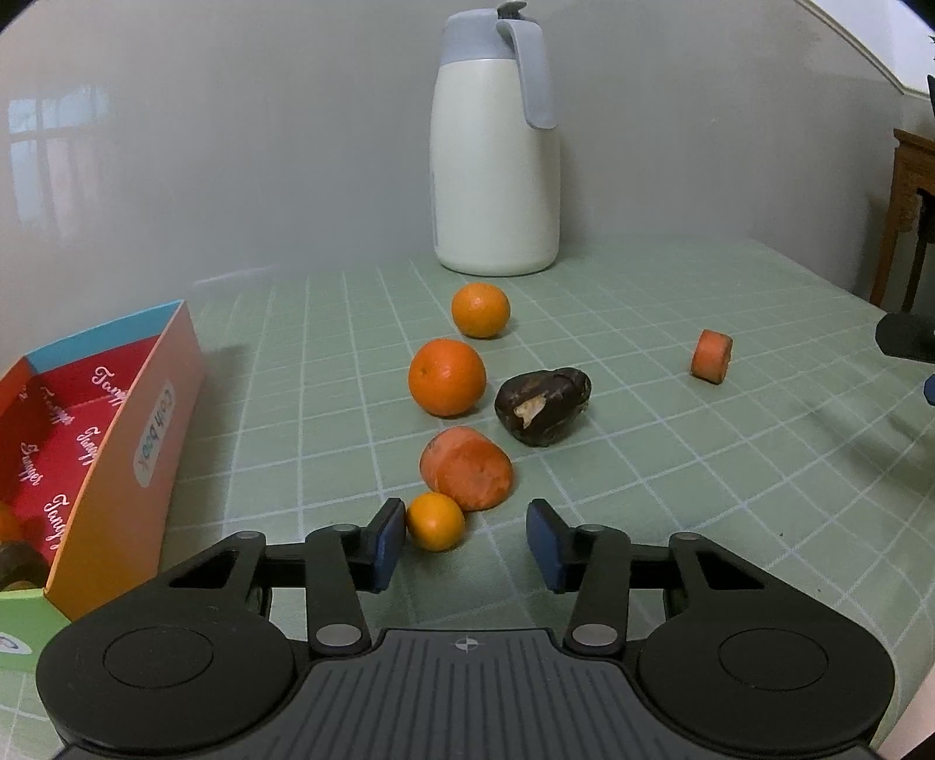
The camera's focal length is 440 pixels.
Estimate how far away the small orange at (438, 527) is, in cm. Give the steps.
Actual span ≈ 2.3 cm
Endpoints: (420, 494), (451, 549)
Apparent span = √((451 - 420)² + (549 - 494)²) = 63 px
Depth = focal length × actual span / apparent span = 440 × 2.3 / 63 = 16.1 cm
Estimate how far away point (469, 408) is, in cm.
22.3
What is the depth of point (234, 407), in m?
0.241
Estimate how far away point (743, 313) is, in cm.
33.1
